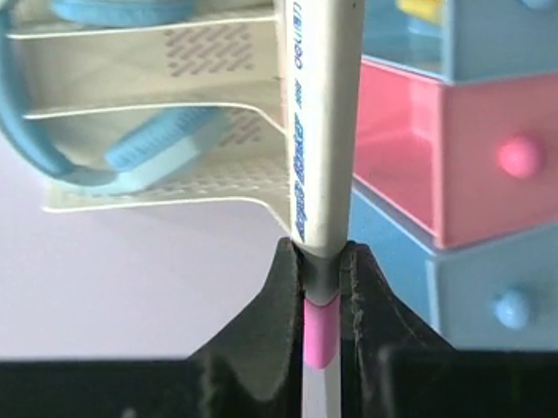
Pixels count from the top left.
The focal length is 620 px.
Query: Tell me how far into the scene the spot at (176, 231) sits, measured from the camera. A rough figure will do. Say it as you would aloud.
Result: seventy centimetres
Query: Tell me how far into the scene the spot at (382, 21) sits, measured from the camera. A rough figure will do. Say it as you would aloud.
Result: thirty-nine centimetres
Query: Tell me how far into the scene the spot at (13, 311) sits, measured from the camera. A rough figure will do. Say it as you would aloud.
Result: sixty-eight centimetres
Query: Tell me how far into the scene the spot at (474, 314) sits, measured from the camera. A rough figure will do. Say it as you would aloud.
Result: twenty-nine centimetres
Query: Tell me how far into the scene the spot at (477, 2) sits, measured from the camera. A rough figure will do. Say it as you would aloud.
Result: twenty-three centimetres
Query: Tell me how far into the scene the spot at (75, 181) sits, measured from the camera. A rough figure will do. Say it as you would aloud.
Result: sixty centimetres
